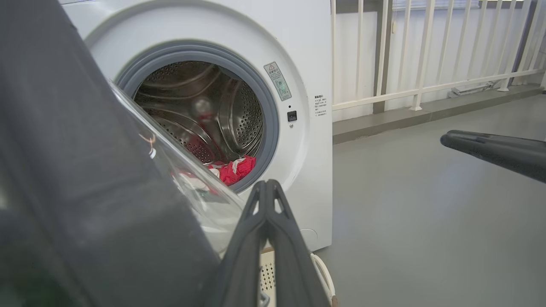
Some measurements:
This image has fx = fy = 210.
Q: From where this photo was taken, how far away is the spot at pixel (306, 61)?
A: 15.8 in
Q: Need the closer of the spot at pixel (429, 188) and the spot at pixel (292, 184) to the camera.
A: the spot at pixel (292, 184)
Q: Compute the depth of the spot at pixel (487, 155) in camera coordinates.
A: 5.3 in
Q: dist the spot at pixel (306, 61) to the spot at pixel (429, 188)?
A: 30.9 in
Q: Is the spot at pixel (454, 87) more in the foreground than the spot at pixel (299, 108)? Yes or no?
A: no
Q: Give the depth of the spot at pixel (298, 165) relative to the camera.
A: 19.2 in
Q: How far is the spot at pixel (487, 155) away from the spot at pixel (299, 108)?
A: 13.4 in
